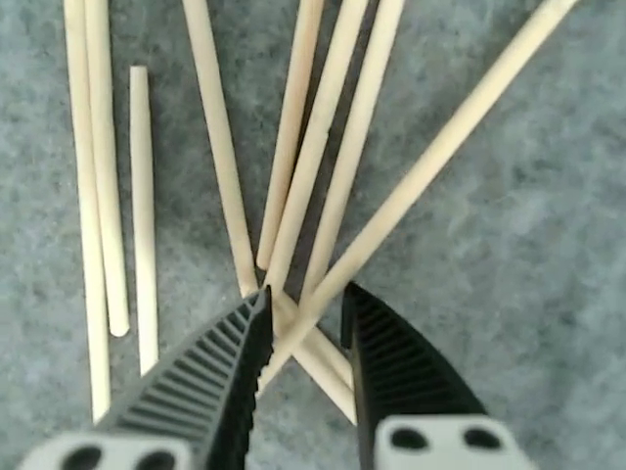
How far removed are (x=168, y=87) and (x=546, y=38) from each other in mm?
100

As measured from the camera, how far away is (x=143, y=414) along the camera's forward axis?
82 mm

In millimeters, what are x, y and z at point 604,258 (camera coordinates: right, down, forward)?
(81, 6, 122)

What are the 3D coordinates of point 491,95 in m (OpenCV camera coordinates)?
(0.045, -0.035, 0.111)

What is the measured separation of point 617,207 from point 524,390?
2.33 inches

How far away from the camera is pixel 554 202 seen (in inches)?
4.70

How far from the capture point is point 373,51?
11.3 centimetres

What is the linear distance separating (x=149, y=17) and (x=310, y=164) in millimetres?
59

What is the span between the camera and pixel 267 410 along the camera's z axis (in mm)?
147

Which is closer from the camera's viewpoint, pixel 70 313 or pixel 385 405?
pixel 385 405

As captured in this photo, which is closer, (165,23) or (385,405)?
(385,405)

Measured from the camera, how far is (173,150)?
0.424ft

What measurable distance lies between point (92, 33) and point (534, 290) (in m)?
0.14

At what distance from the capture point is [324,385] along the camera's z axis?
0.456ft

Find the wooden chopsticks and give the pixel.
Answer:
(220, 137)

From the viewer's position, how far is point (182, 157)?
129mm

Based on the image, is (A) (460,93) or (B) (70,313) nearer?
(A) (460,93)

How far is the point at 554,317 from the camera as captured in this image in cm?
12.7
